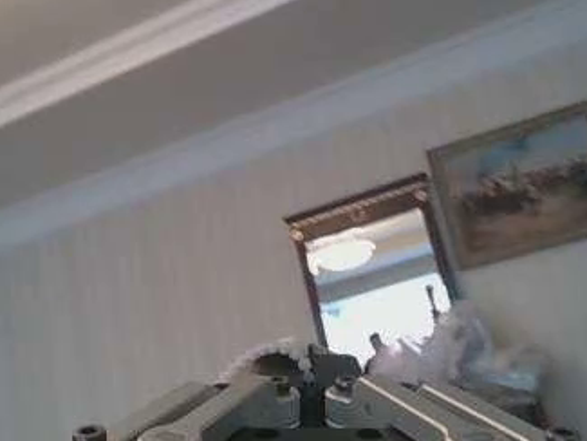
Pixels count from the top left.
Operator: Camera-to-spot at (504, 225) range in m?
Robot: Around 3.26 meters
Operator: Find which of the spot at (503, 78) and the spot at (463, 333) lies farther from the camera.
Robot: The spot at (503, 78)
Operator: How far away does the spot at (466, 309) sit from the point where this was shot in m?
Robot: Around 3.03 meters
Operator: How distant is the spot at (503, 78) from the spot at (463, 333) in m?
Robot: Around 1.28 meters
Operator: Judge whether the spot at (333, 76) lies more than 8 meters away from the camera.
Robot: Nope
